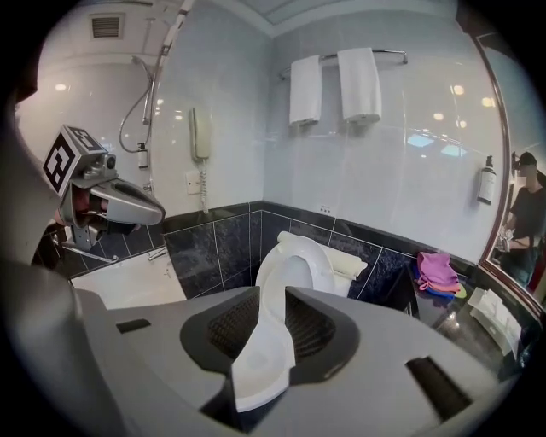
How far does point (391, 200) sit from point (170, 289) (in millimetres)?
1257

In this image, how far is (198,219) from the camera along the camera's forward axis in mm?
534

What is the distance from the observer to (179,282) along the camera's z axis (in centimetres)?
51.9

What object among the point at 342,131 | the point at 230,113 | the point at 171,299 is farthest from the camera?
the point at 171,299

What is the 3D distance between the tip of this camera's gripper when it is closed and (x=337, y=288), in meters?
0.473

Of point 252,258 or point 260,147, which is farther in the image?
point 252,258

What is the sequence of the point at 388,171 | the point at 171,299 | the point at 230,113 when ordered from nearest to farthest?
the point at 388,171 < the point at 230,113 < the point at 171,299

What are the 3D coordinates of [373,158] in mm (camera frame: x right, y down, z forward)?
(378, -247, 392)

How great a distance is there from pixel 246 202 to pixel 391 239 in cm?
72.6

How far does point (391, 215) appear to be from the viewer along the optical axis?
39.8 cm

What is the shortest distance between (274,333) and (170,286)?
2.417ft

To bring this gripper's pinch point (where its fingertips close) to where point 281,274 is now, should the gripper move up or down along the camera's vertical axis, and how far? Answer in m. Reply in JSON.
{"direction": "down", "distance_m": 0.171}

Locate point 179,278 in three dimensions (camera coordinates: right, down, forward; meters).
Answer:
(-0.459, 0.271, 0.515)

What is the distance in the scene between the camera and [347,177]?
1.561 ft

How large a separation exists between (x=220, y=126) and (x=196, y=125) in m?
0.144

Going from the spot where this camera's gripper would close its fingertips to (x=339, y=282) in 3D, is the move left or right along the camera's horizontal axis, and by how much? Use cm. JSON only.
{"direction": "right", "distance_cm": 27.6}

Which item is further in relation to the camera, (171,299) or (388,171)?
(171,299)

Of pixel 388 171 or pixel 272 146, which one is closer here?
pixel 388 171

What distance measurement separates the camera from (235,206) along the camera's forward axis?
67.8 cm

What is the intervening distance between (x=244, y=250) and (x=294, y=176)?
0.549 m

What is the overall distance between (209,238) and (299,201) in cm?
49.2

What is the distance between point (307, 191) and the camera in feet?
2.000

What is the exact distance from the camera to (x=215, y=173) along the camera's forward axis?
53.6cm

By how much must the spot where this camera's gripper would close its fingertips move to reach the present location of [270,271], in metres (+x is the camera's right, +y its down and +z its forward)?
(-0.008, 0.171, 0.461)

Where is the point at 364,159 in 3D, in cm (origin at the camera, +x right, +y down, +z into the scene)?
(35.3, -24.8, 41.3)

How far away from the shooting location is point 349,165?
0.458 m

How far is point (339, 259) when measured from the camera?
0.504 metres
